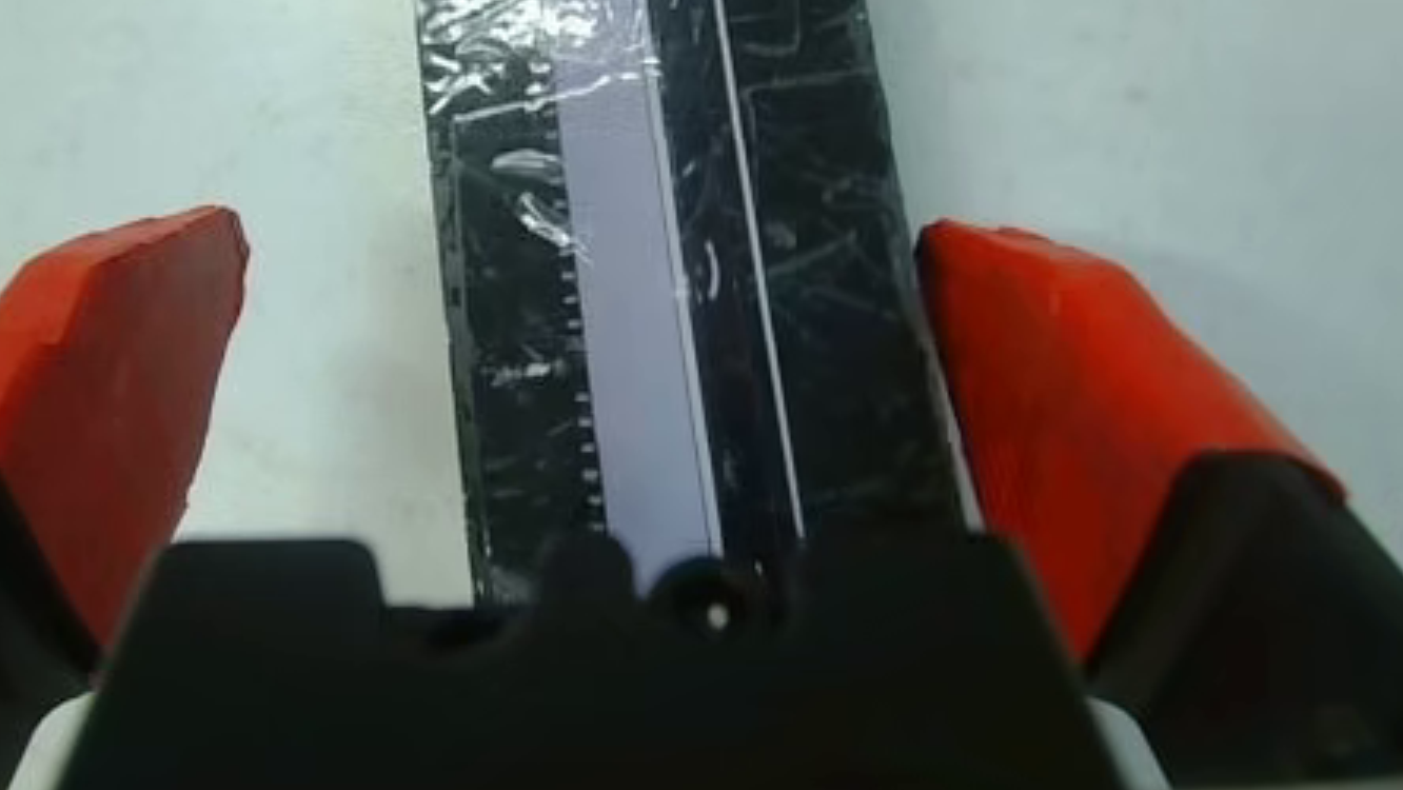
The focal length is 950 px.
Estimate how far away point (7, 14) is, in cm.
15.0
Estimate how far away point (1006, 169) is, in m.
0.126
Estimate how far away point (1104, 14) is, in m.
0.127
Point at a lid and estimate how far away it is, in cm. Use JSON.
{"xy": [662, 244], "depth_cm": 10.5}
